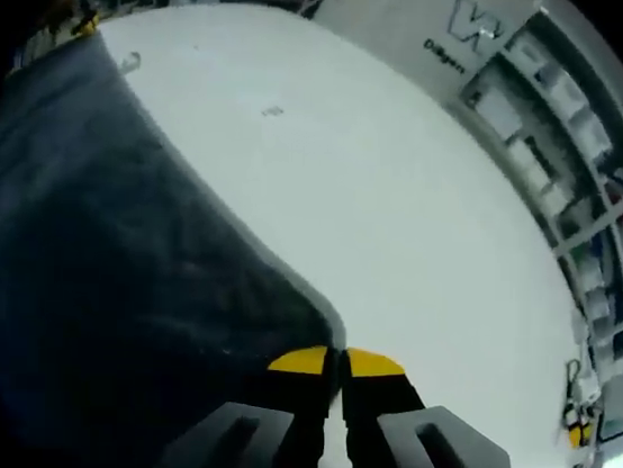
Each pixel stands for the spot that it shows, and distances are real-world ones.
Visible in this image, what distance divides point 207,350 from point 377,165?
21.3 cm

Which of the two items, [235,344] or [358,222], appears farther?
[358,222]

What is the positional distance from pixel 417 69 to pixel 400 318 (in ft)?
8.068

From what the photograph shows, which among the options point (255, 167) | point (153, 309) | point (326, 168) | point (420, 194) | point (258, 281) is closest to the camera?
point (153, 309)

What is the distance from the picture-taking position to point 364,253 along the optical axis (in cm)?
16.4

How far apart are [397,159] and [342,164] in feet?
0.290

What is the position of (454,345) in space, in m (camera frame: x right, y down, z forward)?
(0.115, 0.091, 0.153)

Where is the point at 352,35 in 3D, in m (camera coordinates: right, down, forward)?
(0.375, -2.059, 1.805)

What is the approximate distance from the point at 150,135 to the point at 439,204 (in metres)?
0.289

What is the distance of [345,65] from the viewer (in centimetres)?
38.1

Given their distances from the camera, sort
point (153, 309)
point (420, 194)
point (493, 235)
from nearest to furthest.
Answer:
point (153, 309)
point (420, 194)
point (493, 235)

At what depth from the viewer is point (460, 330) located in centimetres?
16.3

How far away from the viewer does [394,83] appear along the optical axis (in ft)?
1.462

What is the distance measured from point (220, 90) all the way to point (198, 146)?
0.093m

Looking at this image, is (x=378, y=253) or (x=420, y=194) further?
(x=420, y=194)

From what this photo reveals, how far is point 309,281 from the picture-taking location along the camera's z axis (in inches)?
5.43

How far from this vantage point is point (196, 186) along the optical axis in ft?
0.456

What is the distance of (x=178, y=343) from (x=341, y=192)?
15.3 cm

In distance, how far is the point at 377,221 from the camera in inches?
7.30

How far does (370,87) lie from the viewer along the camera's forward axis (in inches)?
14.11

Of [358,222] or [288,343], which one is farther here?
[358,222]

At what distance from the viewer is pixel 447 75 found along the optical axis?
5.226ft

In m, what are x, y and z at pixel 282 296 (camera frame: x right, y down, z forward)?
(-0.016, 0.034, 0.126)
